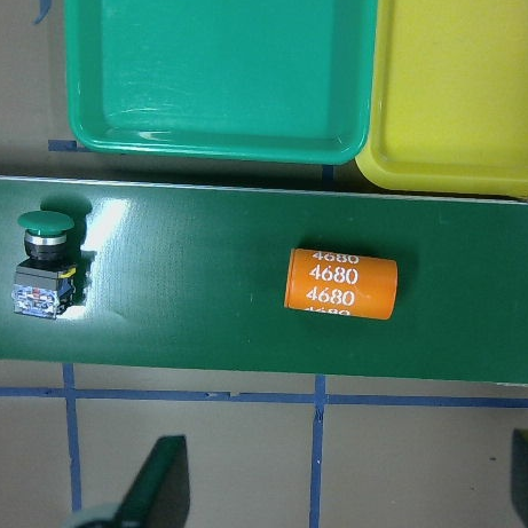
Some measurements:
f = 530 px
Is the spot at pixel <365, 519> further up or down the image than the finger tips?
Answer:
Down.
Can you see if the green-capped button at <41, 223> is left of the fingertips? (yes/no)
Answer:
yes
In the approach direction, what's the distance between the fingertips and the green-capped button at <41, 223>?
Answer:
About 9.9 in.
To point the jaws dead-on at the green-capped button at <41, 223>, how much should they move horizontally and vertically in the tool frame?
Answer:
8.4 in left; 2.1 in up.
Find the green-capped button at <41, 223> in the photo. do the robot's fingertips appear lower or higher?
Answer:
Lower.
